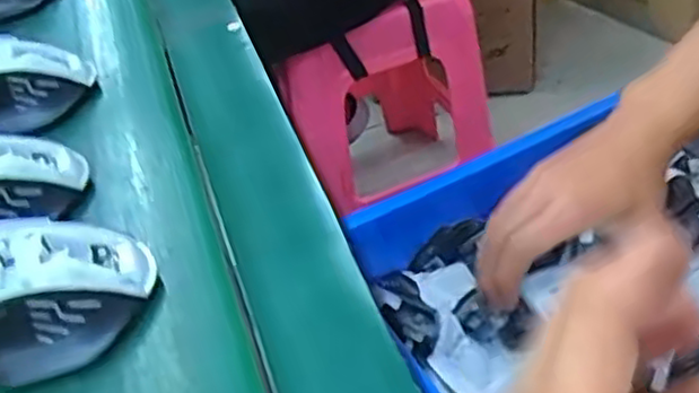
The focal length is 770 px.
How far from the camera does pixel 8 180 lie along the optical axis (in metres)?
0.372

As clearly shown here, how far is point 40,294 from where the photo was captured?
12.08 inches

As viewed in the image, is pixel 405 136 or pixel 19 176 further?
pixel 405 136

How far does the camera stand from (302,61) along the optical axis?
3.358 ft

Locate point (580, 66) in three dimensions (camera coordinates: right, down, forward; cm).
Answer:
(51.0, -28.7, 166.8)

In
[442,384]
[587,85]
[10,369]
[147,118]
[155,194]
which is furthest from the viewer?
[587,85]

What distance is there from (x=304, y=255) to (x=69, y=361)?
10.7cm

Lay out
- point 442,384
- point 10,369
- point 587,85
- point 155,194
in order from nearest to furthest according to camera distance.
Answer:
point 10,369, point 155,194, point 442,384, point 587,85

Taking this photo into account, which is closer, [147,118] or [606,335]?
[606,335]

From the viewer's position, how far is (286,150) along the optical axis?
0.403 metres

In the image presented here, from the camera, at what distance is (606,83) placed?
5.566ft

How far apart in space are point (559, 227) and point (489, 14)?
1.027 meters

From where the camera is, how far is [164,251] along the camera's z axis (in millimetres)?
363

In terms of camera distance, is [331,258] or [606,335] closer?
[606,335]

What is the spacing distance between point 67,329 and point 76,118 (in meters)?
0.175

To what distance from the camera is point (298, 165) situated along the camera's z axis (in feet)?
1.311

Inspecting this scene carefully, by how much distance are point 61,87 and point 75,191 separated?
0.092 metres

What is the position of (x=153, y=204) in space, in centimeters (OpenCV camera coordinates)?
(-9.7, 0.4, 39.1)

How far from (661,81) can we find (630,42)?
4.369ft

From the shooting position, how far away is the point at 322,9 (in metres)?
0.994

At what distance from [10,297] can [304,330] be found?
11.3 centimetres

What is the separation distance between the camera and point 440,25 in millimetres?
1134

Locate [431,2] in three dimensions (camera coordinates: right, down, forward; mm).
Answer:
(119, -278, 1095)
